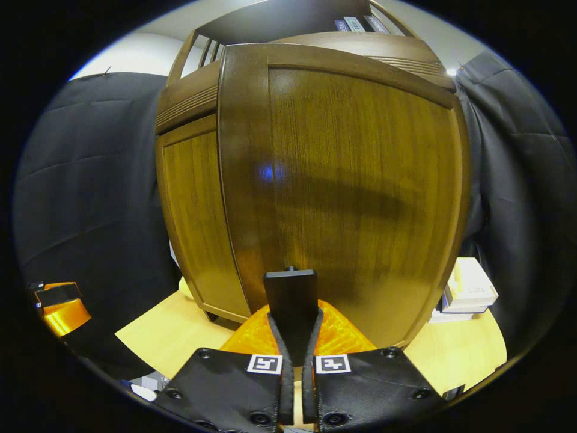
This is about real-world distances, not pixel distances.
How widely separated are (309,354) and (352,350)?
21 millimetres

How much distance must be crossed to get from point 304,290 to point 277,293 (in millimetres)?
16

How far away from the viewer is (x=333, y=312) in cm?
11.0

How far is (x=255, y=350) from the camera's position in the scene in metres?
0.072

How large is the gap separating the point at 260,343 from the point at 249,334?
1.2cm

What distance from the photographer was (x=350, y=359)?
55mm

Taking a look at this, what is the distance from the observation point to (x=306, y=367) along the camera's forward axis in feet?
0.186

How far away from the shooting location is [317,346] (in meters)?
0.075

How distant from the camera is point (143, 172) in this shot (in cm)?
42.7

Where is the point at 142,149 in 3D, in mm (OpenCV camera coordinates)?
(-432, -225, 409)

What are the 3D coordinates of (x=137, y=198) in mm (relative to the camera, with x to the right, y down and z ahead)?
(-430, -60, 419)

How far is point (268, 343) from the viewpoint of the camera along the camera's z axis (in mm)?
80

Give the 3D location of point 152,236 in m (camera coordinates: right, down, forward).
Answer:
(-0.403, 0.062, 0.465)

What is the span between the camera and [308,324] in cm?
10.7

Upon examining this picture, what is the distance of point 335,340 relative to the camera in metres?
0.079
